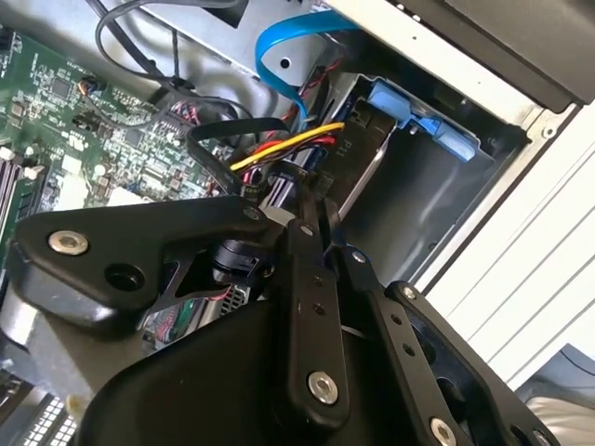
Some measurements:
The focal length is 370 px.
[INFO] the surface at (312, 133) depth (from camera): 0.153m
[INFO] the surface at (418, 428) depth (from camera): 0.063m
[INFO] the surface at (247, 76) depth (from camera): 0.276m
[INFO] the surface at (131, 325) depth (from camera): 0.067m
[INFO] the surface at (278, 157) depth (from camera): 0.152m
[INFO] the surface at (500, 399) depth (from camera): 0.083m
